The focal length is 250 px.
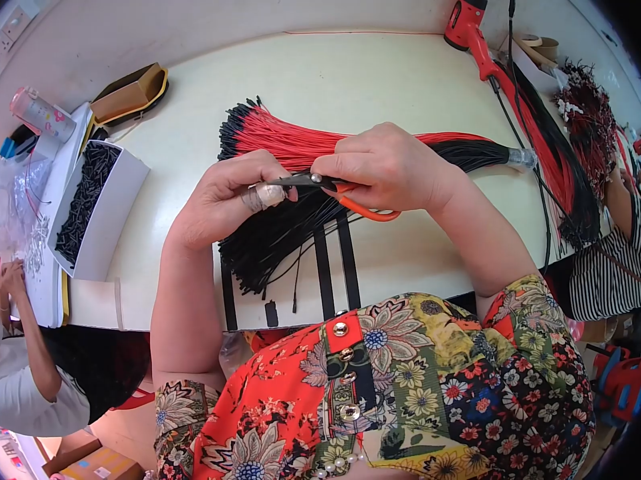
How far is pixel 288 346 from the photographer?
0.239 meters

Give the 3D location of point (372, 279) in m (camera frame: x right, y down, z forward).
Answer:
(0.067, 0.051, 0.309)

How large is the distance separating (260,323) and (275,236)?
0.114 metres

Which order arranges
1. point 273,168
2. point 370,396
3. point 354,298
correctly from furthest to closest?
point 354,298, point 273,168, point 370,396

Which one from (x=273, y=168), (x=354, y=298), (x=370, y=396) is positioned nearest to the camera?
(x=370, y=396)

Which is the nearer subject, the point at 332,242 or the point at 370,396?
the point at 370,396

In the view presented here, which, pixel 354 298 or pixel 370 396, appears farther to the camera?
pixel 354 298

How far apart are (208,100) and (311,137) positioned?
22.3 centimetres

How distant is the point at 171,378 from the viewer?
21.9 cm

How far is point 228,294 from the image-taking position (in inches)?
12.00

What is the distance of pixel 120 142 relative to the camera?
362 millimetres

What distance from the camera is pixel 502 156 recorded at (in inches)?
12.27

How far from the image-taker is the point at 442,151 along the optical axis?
1.004 ft

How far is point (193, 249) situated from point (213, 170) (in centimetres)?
7.8

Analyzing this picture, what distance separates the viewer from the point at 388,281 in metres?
0.311

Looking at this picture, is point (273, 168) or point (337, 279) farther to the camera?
point (337, 279)

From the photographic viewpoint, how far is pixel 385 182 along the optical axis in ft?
0.586

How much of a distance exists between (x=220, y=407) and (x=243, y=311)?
0.133m

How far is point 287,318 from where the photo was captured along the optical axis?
0.298 meters

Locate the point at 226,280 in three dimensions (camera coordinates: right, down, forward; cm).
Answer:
(-12.5, 5.4, 30.8)

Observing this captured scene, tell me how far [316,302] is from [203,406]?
0.188 metres

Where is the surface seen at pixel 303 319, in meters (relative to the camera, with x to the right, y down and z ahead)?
(-0.021, 0.099, 0.298)

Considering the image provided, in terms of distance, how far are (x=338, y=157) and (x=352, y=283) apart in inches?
6.83
